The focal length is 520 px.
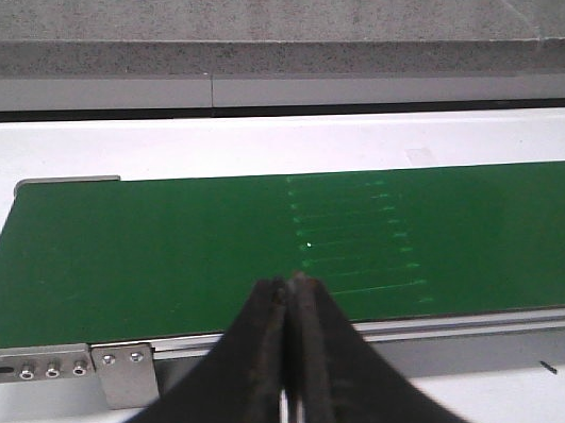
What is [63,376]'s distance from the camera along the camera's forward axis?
0.31 meters

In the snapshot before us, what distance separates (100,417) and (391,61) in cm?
44.9

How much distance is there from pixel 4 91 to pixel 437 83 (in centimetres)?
48.9

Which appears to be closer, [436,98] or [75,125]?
[75,125]

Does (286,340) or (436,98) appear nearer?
(286,340)

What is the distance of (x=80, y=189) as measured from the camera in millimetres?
405

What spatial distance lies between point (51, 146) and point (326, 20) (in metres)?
0.33

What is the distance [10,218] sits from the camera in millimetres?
380

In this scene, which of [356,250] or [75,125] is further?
[75,125]

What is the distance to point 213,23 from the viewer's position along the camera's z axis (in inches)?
22.43

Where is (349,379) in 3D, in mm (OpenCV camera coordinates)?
(10, 24, 75)

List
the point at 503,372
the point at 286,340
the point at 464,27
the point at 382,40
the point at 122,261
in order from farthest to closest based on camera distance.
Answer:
1. the point at 464,27
2. the point at 382,40
3. the point at 503,372
4. the point at 122,261
5. the point at 286,340

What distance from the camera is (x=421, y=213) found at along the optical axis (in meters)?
0.40

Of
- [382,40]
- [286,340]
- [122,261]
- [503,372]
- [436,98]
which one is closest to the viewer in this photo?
[286,340]

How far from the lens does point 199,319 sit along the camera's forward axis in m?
0.32

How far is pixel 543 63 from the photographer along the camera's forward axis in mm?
604

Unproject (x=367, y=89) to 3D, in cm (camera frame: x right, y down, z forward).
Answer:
(10.1, -14.5, 61.4)

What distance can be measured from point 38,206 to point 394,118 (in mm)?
409

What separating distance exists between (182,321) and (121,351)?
3.8 centimetres

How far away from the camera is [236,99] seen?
0.60m

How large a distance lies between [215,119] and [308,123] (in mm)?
109

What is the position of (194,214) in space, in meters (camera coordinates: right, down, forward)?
(-0.066, 0.002, 0.391)

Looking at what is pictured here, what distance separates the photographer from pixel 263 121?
0.61m
